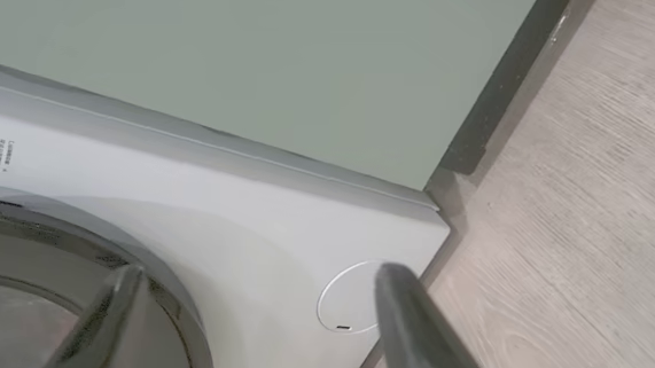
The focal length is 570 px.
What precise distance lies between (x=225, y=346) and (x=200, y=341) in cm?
8.9

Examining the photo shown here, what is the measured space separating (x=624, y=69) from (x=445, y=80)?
0.17m

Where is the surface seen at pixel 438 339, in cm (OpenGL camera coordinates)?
(1.7, -2.5, -8.9)

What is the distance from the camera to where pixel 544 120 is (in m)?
0.67

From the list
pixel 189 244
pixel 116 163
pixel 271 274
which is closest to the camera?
pixel 116 163

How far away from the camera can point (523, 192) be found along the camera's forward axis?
659 mm

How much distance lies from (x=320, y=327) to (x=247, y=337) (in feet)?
0.31

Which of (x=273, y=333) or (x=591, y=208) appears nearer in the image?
(x=591, y=208)

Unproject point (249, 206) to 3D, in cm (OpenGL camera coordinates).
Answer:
(-7.9, -2.4, -57.1)

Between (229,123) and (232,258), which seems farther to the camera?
(232,258)

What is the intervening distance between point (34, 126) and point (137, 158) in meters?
0.09

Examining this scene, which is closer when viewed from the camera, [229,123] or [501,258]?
[229,123]

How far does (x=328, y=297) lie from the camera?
2.205 ft

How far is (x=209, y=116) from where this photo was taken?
1.718ft

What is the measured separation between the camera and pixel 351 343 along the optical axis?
0.73m

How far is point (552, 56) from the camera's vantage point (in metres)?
0.68

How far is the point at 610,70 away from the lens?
0.61 metres

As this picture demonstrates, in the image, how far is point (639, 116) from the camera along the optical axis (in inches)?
22.41

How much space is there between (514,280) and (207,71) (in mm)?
395

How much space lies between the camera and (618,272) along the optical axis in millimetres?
539

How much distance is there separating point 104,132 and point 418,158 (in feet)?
1.08

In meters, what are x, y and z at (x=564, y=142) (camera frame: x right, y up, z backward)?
(0.250, 0.041, -0.634)

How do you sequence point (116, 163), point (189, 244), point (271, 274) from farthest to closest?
point (271, 274), point (189, 244), point (116, 163)
